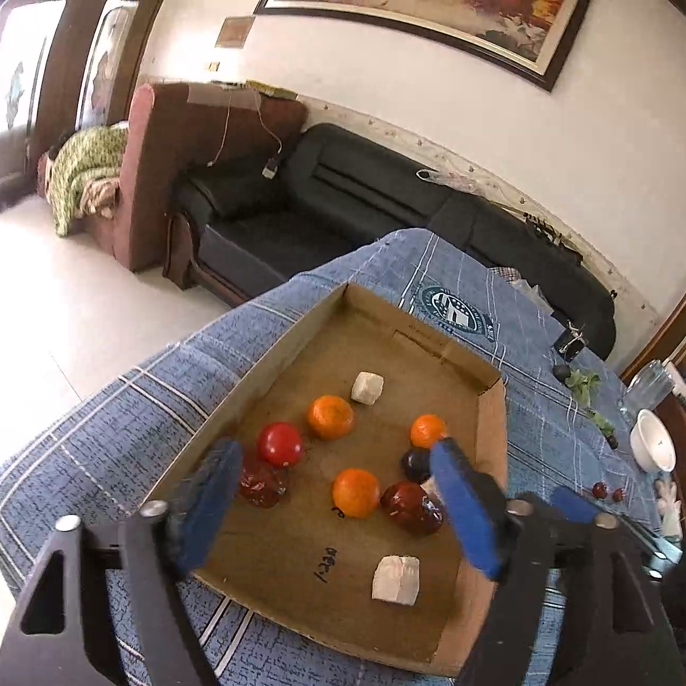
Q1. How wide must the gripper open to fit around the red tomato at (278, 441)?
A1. It's about 2.9 cm across.

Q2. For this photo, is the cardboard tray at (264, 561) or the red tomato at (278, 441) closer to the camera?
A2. I'd say the cardboard tray.

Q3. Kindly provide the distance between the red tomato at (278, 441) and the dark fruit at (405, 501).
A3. ~8.9 cm

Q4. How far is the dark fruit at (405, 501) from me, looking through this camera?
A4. About 19.0 cm.

